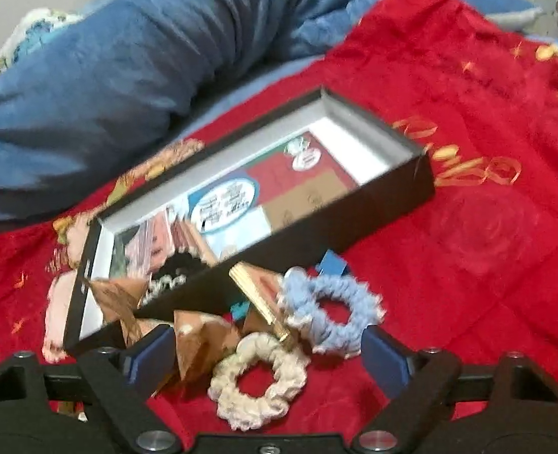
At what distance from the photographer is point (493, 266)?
0.657 ft

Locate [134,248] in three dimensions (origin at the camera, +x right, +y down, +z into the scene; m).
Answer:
(-0.159, 0.023, 0.395)

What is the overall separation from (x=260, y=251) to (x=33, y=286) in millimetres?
371

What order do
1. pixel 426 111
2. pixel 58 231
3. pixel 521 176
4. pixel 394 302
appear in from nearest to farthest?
pixel 394 302, pixel 521 176, pixel 426 111, pixel 58 231

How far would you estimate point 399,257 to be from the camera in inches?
9.52

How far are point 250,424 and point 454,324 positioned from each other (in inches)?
4.99

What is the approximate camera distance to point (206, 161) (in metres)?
0.43

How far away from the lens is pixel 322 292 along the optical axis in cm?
23.5

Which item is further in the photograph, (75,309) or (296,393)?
(75,309)

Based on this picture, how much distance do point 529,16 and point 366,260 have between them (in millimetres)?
547

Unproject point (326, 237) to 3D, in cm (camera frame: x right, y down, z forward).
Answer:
(3.3, 0.7, 26.2)

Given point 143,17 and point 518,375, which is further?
point 143,17

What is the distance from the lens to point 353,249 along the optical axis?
0.27m

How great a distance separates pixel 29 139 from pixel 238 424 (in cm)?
57.2

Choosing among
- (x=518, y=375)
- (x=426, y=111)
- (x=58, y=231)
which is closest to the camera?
(x=518, y=375)

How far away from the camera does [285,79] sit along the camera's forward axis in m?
0.59

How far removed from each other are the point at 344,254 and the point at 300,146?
170mm

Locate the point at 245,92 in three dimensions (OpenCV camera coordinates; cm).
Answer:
(-6.2, -25.5, 68.3)

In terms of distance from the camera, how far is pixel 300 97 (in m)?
0.42

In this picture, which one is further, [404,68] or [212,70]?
[212,70]

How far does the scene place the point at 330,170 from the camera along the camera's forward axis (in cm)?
34.6

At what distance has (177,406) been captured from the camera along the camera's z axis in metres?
0.23

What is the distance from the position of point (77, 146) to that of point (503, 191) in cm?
60.0
